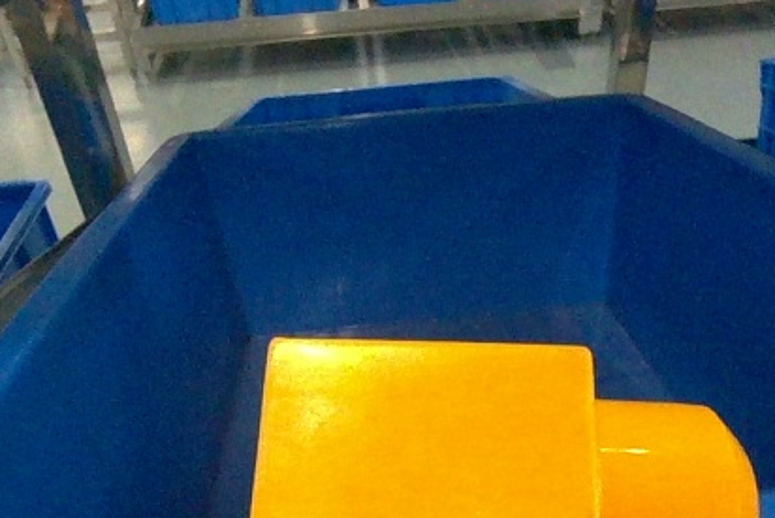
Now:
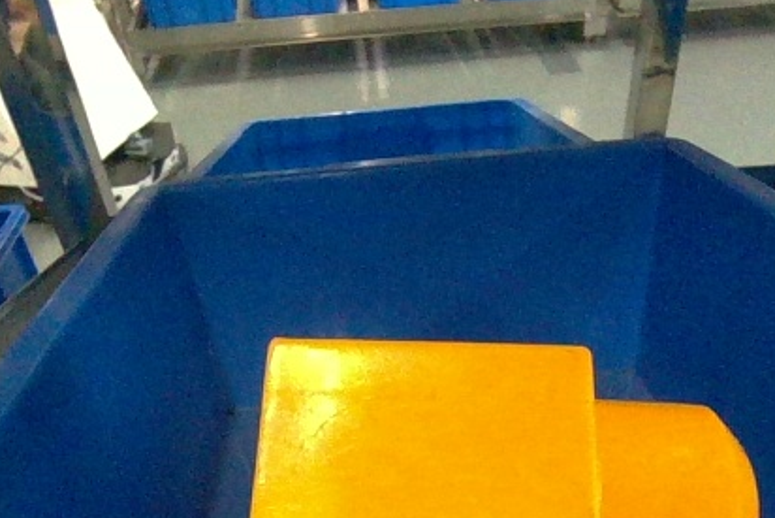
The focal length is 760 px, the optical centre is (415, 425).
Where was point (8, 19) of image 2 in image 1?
[40, 5]
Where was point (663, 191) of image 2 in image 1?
[628, 139]
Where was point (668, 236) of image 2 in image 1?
[633, 178]
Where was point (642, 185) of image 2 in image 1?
[610, 134]
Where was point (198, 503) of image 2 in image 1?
[219, 410]
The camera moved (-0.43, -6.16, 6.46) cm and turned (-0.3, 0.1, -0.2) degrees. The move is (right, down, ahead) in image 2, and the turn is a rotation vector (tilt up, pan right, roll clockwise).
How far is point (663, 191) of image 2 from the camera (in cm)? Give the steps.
Match in image 1: (628, 139)
Lens distortion: small
With the camera's turn undone = (628, 139) rotated by (0.3, -0.1, 0.2) degrees = (628, 135)
Disparity in y = 135 - 191 = -56 px
Pixels from centre = 135 - 425 = -290 px
Depth = (focal length × move down - pixels from centre × move ahead) / disparity = (760 × (-6.16) - (-290) × 6.46) / (-56) = (-4681.6 - (-1873.4)) / (-56) = -2808.2 / (-56) = 50.1 cm
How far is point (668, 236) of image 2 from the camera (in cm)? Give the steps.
Match in image 1: (633, 178)
Lens distortion: small
With the camera's turn undone = (633, 178) rotated by (0.3, -0.1, 0.2) degrees = (633, 174)
Disparity in y = 174 - 236 = -62 px
Pixels from centre = 174 - 425 = -251 px
Depth = (focal length × move down - pixels from centre × move ahead) / disparity = (760 × (-6.16) - (-251) × 6.46) / (-62) = (-4681.6 - (-1621.46)) / (-62) = -3060.14 / (-62) = 49.4 cm
